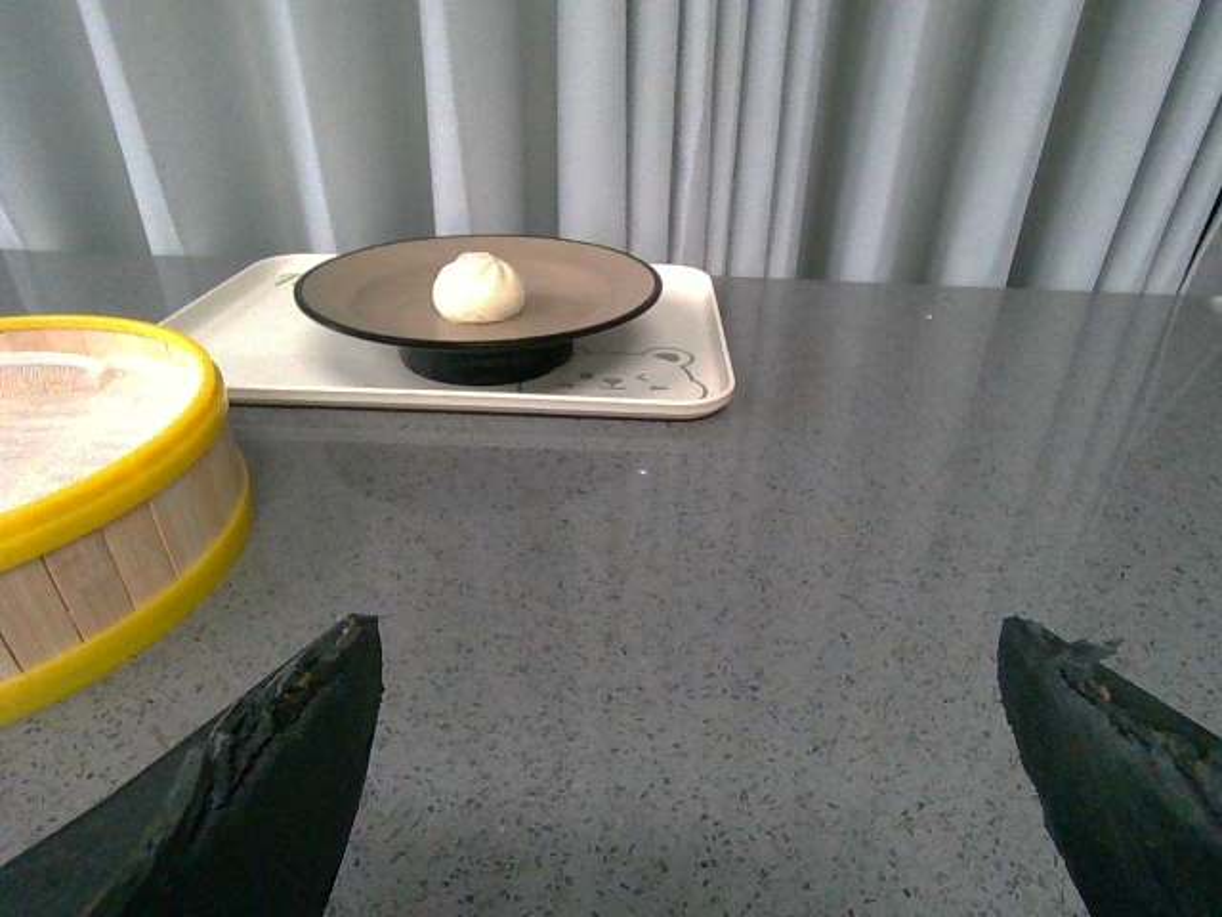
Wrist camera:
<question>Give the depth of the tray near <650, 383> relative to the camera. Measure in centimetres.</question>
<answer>46.7</answer>
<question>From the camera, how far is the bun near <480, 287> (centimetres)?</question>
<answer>46.5</answer>
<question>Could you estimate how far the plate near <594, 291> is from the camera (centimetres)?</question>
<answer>51.9</answer>
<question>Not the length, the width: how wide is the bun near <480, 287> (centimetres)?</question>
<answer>5.7</answer>
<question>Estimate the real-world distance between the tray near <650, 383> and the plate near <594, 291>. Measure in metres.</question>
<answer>0.093</answer>
